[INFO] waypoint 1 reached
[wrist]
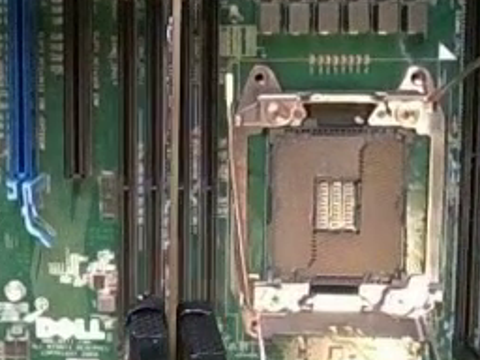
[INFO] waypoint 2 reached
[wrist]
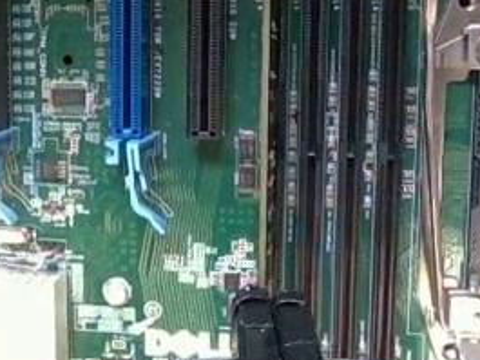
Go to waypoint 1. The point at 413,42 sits 27.8cm from the camera.
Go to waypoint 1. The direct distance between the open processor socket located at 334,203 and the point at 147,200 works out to 6.9cm.
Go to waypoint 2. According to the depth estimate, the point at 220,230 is 20.0cm from the camera.
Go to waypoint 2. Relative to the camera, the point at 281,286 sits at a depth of 20.0cm.
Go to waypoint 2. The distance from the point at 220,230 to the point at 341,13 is 6.8cm.
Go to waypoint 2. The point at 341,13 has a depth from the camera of 18.4cm.
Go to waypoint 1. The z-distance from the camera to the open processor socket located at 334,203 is 28.4cm.
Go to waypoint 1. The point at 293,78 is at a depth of 27.6cm.
